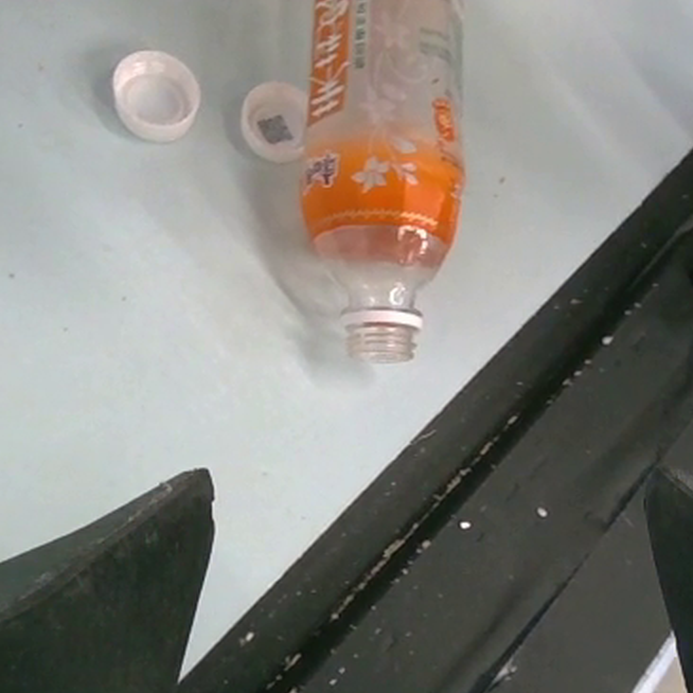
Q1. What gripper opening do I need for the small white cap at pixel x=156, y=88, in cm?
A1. In reality, the small white cap at pixel x=156, y=88 is 3.1 centimetres wide.

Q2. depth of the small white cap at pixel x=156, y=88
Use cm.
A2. In this image, the depth of the small white cap at pixel x=156, y=88 is roughly 29.0 centimetres.

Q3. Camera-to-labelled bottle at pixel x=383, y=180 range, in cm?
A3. The distance between the camera and the labelled bottle at pixel x=383, y=180 comes out to 26.0 centimetres.

